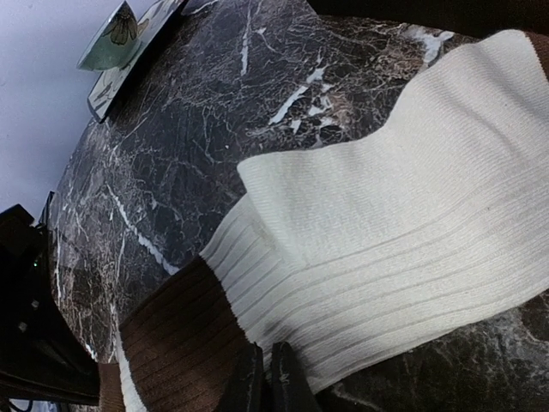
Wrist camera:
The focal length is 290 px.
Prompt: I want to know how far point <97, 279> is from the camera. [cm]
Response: 21.2

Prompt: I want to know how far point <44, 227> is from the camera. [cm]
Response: 43.0

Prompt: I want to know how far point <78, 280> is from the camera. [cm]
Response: 24.1

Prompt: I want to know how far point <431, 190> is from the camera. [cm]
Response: 8.1

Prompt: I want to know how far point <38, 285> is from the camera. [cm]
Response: 12.0

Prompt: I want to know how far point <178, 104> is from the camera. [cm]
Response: 21.3

